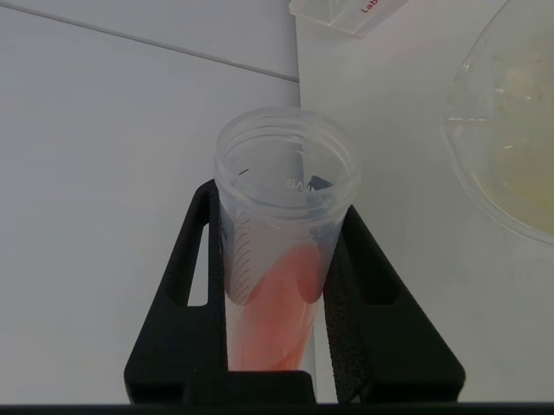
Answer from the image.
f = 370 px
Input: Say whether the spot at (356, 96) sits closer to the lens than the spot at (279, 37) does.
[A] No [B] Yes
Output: [B] Yes
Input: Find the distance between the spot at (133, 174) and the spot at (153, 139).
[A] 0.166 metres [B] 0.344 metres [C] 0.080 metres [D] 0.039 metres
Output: [D] 0.039 metres
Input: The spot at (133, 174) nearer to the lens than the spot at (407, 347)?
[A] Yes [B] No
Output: [B] No
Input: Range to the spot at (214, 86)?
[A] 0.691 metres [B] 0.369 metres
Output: [B] 0.369 metres
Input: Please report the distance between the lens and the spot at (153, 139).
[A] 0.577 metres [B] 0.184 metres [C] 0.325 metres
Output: [C] 0.325 metres
